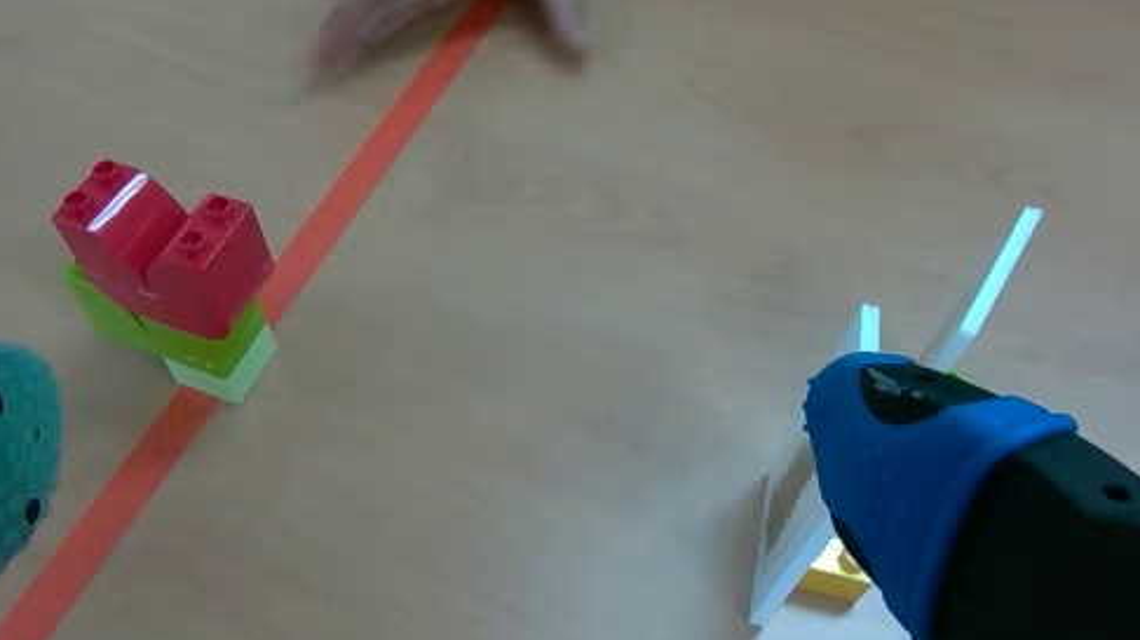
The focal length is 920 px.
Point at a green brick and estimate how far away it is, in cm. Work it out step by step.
Location: (113, 322)
Edges: (65, 281), (153, 352)
Size in pixels = sqrt((153 - 65)^2 + (352 - 281)^2) = 113 px
True size ≈ 4.4 cm
Distance from the camera = focal length * true size / size in pixels = 920 * 4.4 / 113 = 35.8 cm
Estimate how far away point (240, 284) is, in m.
0.337
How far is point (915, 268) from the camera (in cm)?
43.4
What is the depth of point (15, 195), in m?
0.456
